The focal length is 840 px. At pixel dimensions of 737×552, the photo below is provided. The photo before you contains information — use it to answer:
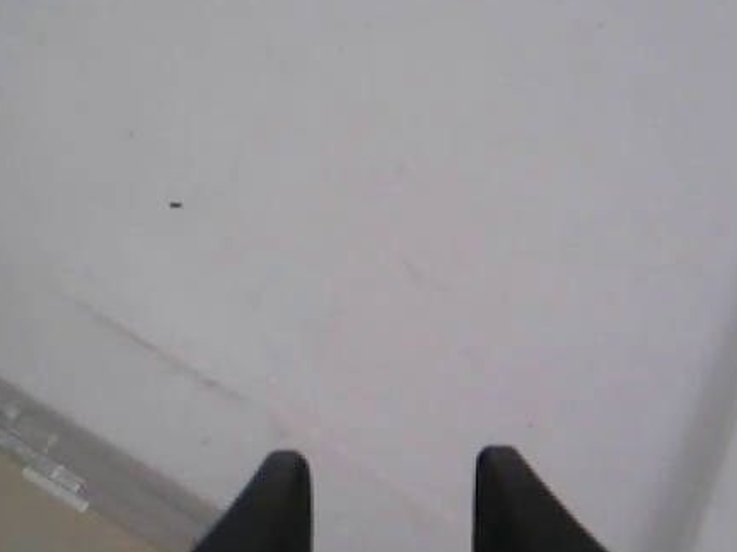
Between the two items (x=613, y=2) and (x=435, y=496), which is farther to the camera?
(x=613, y=2)

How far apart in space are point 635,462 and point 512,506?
0.267 ft

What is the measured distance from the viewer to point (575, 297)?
18.1 cm

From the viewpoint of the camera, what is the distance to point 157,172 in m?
0.180

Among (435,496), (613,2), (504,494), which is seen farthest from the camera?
(613,2)

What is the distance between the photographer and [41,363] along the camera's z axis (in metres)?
0.160

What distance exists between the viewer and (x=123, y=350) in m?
0.163

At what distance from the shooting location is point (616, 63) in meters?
0.206

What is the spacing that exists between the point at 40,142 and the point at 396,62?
8.0 centimetres

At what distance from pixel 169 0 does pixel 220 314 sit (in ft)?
0.253

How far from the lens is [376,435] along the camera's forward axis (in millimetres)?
164

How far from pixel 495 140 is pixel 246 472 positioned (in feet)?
0.305

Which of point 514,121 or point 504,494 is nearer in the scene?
point 504,494

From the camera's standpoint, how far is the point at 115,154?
18.0 cm

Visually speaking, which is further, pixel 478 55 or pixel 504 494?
pixel 478 55

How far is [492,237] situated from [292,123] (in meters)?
0.051

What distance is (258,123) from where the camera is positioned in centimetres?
18.7

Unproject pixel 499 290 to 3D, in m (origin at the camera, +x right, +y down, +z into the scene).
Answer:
(0.028, 0.003, 0.180)

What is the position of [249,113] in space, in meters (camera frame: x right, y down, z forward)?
(-0.026, -0.036, 0.188)

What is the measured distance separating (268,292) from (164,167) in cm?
3.5

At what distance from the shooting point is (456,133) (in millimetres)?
193

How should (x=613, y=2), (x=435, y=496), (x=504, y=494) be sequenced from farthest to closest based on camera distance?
1. (x=613, y=2)
2. (x=435, y=496)
3. (x=504, y=494)

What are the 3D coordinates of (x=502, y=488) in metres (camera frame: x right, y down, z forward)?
(0.016, 0.026, 0.102)
